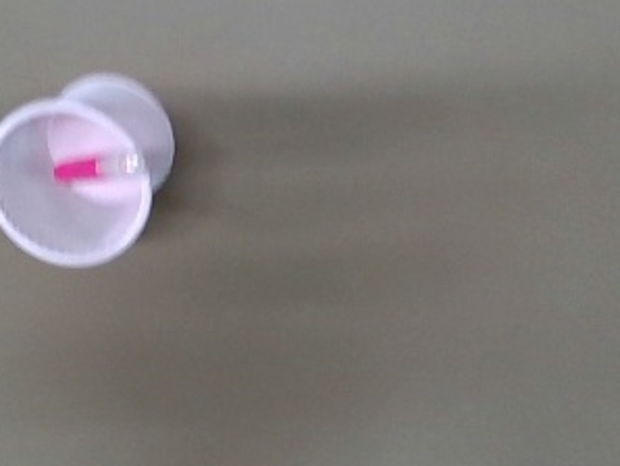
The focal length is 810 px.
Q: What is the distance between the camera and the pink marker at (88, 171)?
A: 20.2 inches
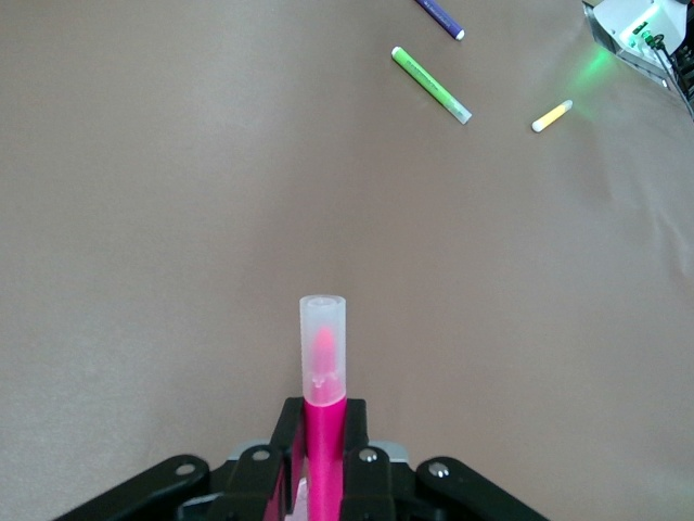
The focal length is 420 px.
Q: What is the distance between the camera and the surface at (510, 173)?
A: 20.7 inches
